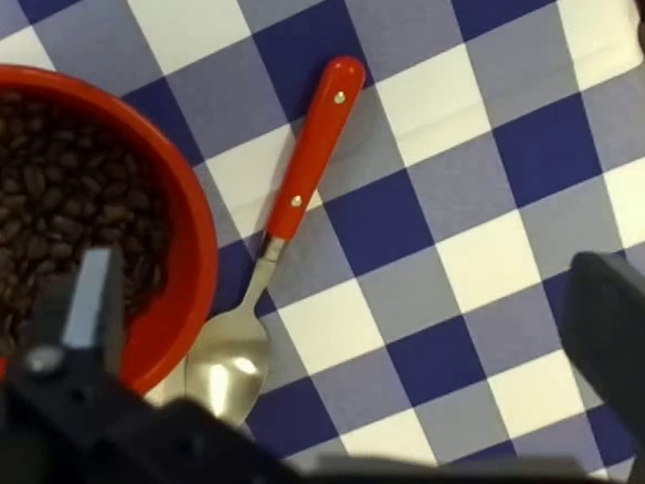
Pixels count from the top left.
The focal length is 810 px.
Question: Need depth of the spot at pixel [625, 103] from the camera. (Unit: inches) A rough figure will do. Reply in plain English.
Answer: The range from the camera to the spot at pixel [625, 103] is 15 inches.

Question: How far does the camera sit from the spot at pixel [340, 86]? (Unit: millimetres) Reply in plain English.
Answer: From the viewpoint of this photo, the spot at pixel [340, 86] is 352 millimetres away.

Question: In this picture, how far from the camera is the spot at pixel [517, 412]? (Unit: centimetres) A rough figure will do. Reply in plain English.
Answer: In this image, the depth of the spot at pixel [517, 412] is roughly 46 centimetres.

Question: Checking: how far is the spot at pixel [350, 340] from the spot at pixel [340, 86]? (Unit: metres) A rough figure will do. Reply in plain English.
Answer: The vector from the spot at pixel [350, 340] to the spot at pixel [340, 86] has a length of 0.14 metres.

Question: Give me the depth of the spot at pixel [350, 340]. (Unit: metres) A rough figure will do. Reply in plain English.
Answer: The spot at pixel [350, 340] lies at roughly 0.43 metres from the camera.

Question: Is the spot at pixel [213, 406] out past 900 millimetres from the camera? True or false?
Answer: false

